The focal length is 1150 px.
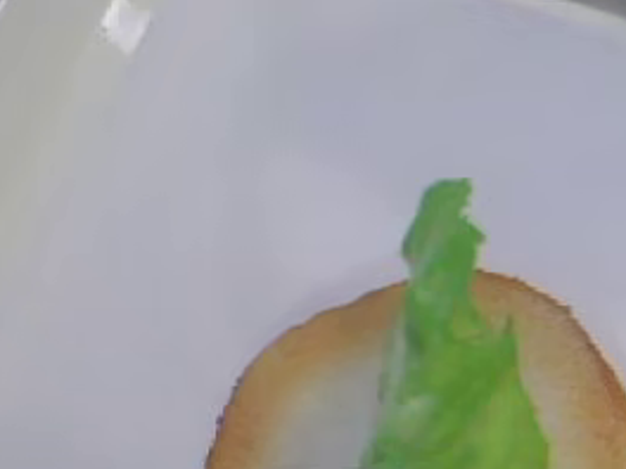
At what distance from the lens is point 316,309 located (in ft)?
0.866

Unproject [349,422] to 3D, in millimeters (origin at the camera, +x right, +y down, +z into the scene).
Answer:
(7, 38, 231)

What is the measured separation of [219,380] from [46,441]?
4.7 cm

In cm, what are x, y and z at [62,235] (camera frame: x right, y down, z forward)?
(-6.3, 0.1, 29.9)

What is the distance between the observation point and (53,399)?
28.4 centimetres

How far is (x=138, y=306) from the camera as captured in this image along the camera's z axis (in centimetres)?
28.3

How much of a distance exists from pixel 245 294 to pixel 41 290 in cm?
5.7

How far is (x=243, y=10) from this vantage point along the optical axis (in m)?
0.299

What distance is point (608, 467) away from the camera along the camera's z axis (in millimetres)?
207

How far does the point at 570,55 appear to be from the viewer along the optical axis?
26.0 cm

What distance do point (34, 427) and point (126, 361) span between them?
29mm

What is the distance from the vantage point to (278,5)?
29.5cm

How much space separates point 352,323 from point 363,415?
0.065 feet

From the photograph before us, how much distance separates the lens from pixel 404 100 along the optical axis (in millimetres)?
273

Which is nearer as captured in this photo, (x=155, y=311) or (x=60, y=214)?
(x=155, y=311)

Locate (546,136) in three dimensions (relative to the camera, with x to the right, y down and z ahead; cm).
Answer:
(5.2, -2.2, 25.6)

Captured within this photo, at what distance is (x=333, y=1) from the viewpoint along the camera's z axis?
290 millimetres

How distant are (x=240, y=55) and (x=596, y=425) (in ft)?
0.446

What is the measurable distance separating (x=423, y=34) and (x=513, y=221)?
53mm
